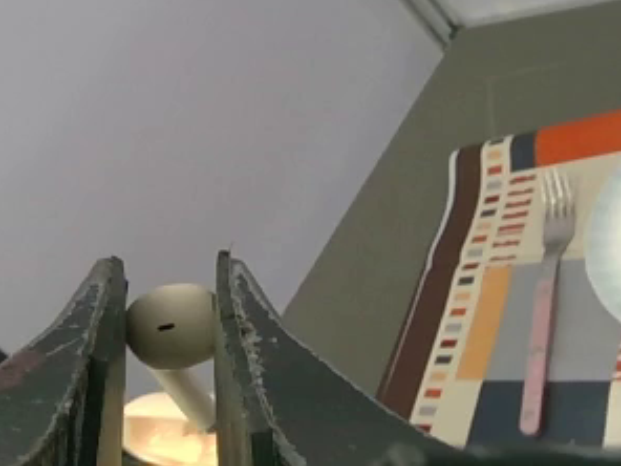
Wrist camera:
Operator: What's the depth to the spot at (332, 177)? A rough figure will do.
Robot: ~91cm
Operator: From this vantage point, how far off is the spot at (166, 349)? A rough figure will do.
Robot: ~14cm
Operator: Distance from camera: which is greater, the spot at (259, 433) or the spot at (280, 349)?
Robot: the spot at (280, 349)
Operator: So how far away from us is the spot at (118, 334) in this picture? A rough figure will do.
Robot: ~10cm
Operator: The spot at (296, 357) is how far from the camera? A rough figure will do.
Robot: ~10cm
